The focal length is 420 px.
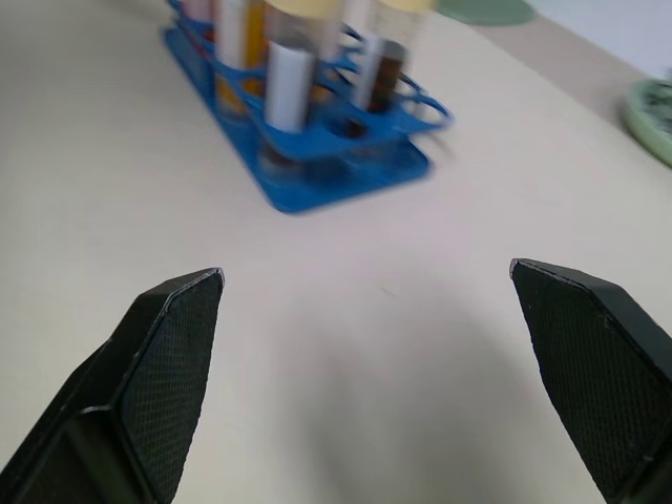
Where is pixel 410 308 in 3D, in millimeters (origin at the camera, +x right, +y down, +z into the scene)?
(40, 30, 217)

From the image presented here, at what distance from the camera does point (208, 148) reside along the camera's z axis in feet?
0.907

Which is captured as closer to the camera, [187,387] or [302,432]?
[187,387]

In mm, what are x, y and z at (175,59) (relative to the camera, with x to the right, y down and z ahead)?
(-133, -160, 342)

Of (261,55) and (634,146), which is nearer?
(261,55)

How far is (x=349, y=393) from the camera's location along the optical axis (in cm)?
18.4

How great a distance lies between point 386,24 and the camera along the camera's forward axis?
221 mm

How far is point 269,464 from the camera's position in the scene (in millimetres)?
158

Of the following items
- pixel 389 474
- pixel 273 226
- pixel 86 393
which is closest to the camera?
pixel 86 393

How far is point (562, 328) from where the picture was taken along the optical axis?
80mm

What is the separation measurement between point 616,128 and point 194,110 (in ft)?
1.331

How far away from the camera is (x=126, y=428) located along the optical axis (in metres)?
0.057

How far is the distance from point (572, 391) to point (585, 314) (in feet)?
0.050

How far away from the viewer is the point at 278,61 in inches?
8.00

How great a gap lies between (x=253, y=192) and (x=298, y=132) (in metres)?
0.050

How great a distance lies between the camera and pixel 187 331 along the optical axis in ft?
0.254

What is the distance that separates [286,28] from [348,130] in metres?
0.074

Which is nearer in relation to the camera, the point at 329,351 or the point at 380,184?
the point at 329,351

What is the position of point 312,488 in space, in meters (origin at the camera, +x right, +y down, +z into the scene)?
(-0.009, 0.091, 0.156)

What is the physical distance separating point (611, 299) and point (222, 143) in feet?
0.850

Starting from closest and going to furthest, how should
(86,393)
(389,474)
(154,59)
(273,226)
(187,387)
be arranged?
(86,393) < (187,387) < (389,474) < (273,226) < (154,59)

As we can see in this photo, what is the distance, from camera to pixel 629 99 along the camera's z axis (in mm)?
427

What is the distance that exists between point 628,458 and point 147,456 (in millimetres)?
73
